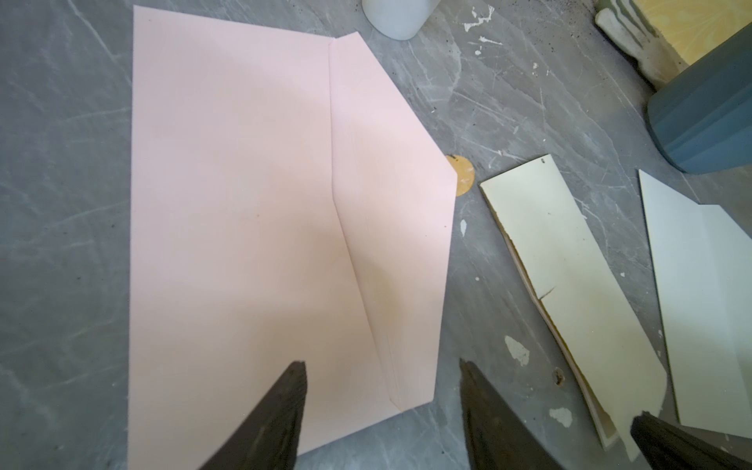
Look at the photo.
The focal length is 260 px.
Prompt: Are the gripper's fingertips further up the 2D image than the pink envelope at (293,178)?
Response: No.

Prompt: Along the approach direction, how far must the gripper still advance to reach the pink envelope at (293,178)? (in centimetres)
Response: 8.0 centimetres.

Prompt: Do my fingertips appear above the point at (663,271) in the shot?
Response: No.

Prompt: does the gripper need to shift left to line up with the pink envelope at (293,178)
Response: Yes.

